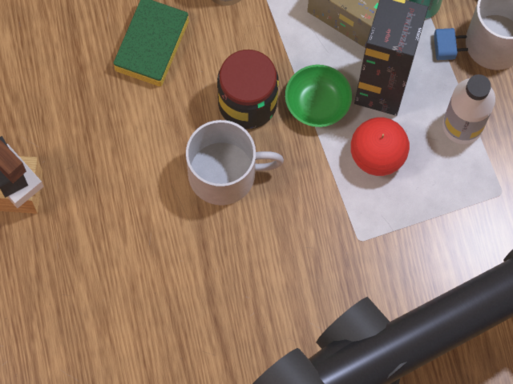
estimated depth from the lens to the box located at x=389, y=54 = 6.1 ft.
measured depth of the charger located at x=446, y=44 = 6.7 ft.
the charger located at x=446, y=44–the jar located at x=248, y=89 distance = 1.0 ft.
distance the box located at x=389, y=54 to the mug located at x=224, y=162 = 0.9 ft.
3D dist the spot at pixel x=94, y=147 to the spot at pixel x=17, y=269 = 0.6 ft.
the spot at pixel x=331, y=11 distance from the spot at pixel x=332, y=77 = 0.3 ft.
